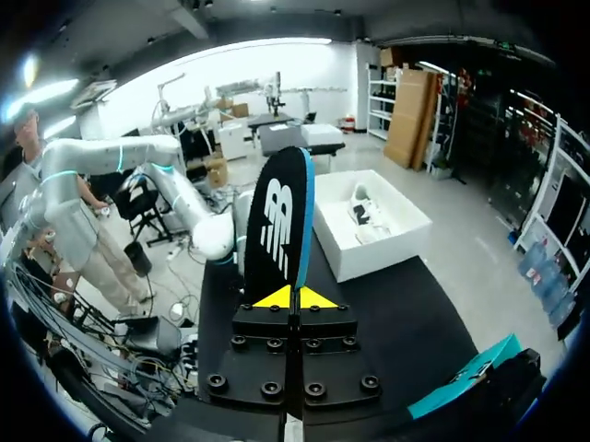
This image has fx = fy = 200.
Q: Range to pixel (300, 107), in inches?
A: 152 in
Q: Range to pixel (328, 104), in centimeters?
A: 414 cm
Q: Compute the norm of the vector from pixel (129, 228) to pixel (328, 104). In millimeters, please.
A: 4789 mm
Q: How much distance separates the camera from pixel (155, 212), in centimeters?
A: 162 cm
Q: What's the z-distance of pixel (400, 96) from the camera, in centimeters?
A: 260 cm
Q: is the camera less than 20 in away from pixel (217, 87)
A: Nope
